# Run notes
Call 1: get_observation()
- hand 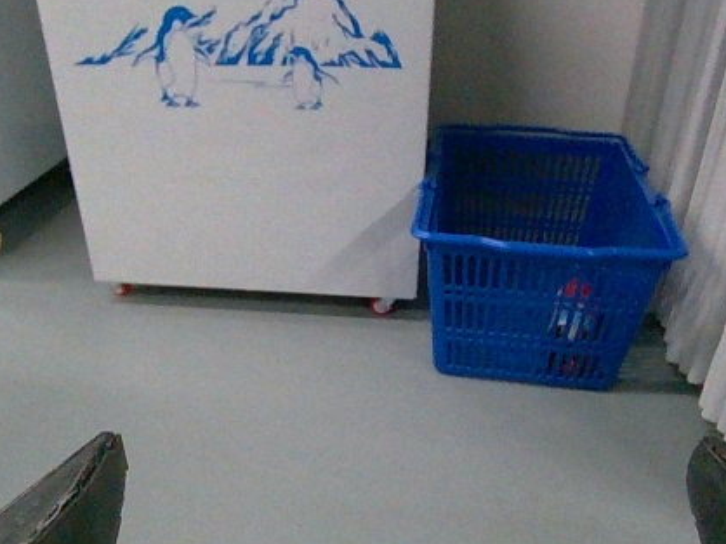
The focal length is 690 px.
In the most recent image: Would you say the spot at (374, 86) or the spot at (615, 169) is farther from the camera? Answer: the spot at (615, 169)
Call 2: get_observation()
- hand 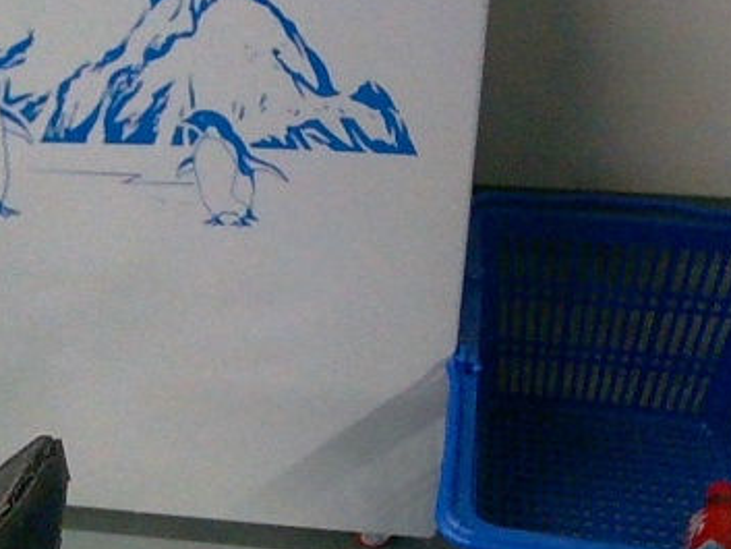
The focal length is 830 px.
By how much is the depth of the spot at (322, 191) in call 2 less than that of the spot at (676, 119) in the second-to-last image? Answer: 50 centimetres
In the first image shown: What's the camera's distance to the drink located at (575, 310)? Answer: 94 centimetres
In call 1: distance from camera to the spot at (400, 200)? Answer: 98 centimetres
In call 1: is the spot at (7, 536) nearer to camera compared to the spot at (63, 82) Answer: yep
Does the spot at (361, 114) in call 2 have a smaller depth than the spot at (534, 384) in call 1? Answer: yep
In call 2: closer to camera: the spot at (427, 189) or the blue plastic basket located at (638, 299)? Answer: the spot at (427, 189)
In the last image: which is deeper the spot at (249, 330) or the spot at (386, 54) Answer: the spot at (249, 330)
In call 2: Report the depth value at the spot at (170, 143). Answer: 53 centimetres
